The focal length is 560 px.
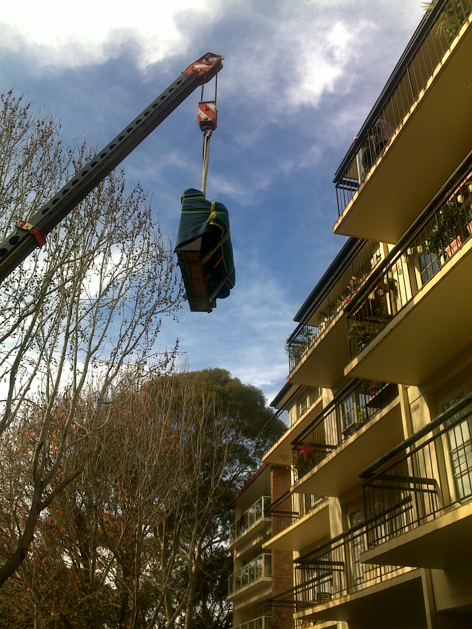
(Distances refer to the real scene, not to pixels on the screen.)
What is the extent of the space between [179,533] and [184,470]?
13.2 ft

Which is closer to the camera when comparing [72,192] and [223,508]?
[72,192]

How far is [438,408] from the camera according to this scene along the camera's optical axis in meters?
9.84

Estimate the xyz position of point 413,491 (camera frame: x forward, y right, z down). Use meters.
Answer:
(8.82, 2.80, 2.79)

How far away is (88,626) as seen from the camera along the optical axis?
16.5 meters

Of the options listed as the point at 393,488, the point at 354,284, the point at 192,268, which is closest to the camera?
the point at 192,268

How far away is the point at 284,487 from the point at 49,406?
17045 mm

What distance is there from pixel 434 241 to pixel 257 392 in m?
26.7

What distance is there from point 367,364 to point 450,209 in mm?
3160

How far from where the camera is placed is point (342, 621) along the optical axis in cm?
1326

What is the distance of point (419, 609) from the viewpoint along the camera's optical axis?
34.5ft

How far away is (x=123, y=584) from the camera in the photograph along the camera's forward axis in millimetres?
15695

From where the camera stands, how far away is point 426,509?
29.5 feet

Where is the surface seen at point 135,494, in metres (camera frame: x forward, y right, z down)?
(16.77, -3.02, 5.40)

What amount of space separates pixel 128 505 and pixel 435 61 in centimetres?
1406

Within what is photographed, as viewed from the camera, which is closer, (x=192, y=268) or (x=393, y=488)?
(x=192, y=268)

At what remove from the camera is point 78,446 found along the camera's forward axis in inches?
659

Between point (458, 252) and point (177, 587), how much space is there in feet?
64.5

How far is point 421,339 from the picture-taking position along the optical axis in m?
9.38

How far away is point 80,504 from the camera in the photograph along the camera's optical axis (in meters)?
16.1

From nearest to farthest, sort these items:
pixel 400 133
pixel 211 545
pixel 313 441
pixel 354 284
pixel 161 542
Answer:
1. pixel 400 133
2. pixel 354 284
3. pixel 313 441
4. pixel 161 542
5. pixel 211 545

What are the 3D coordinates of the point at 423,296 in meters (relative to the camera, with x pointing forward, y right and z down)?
(8.44, 2.83, -0.27)

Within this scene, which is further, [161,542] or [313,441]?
[161,542]
